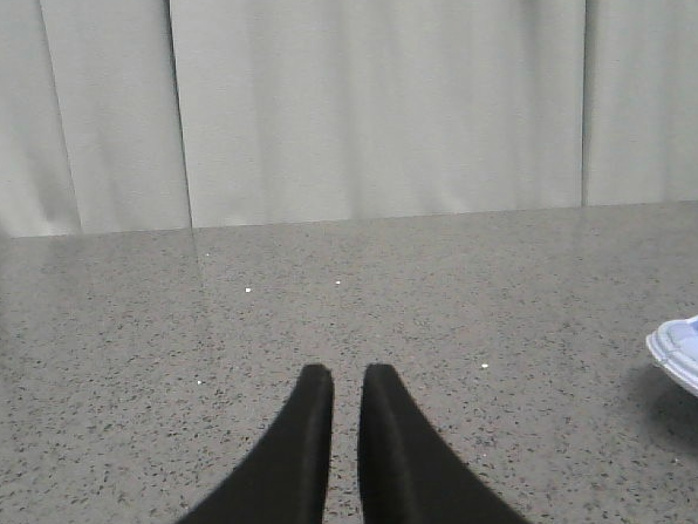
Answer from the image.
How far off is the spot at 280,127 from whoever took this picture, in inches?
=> around 23.8 in
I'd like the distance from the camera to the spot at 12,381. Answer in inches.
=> around 13.9 in
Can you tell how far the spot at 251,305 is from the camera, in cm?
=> around 43.9 cm
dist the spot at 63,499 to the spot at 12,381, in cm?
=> around 12.9 cm
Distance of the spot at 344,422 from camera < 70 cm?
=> yep
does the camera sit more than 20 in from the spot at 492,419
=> nope
